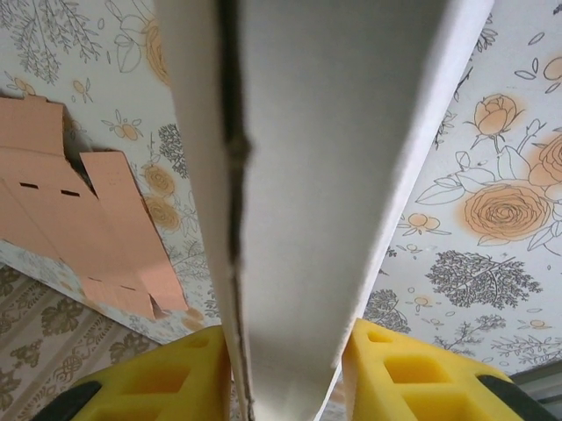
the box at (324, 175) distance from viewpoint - 1.9in
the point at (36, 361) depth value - 22.4in
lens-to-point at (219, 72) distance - 1.6in
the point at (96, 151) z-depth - 10.6in
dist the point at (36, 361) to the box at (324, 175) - 28.3in
